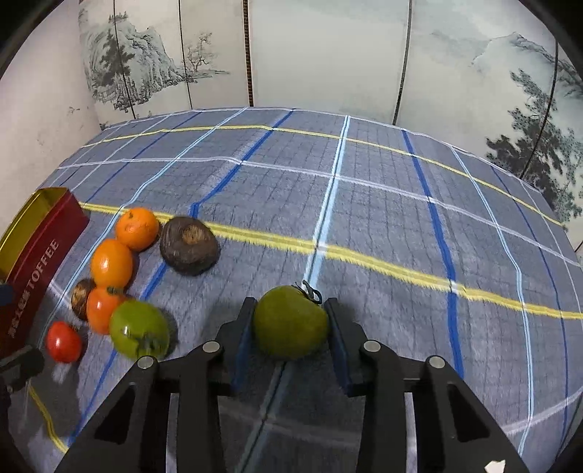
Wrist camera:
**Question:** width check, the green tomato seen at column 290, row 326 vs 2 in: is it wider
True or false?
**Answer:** false

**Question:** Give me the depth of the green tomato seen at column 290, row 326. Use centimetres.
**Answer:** 9.2

